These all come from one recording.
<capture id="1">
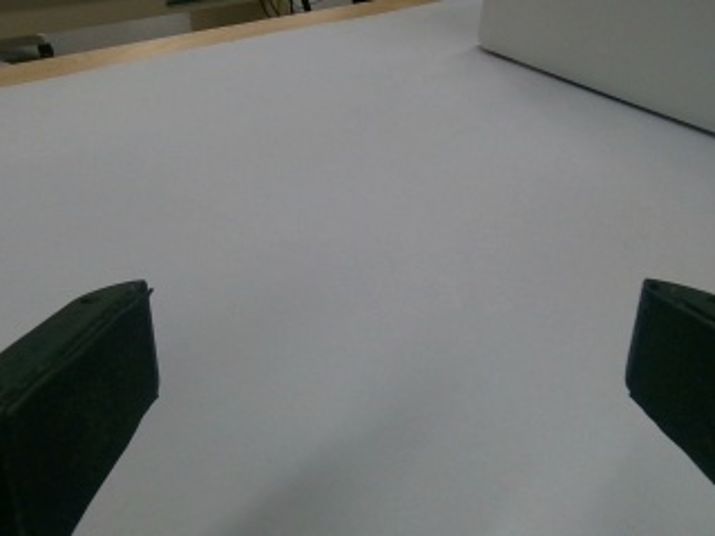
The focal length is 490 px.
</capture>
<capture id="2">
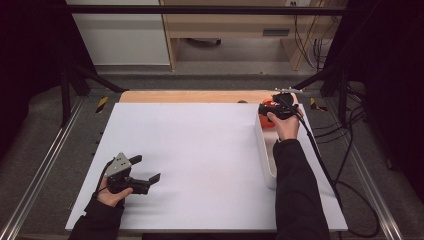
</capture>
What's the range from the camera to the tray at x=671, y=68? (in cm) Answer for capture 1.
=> 34.4
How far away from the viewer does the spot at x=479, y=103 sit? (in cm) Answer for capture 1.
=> 35.6
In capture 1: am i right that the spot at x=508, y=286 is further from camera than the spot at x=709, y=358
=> Yes
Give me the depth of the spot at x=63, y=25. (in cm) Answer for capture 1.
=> 118.5
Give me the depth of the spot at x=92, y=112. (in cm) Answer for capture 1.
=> 29.8
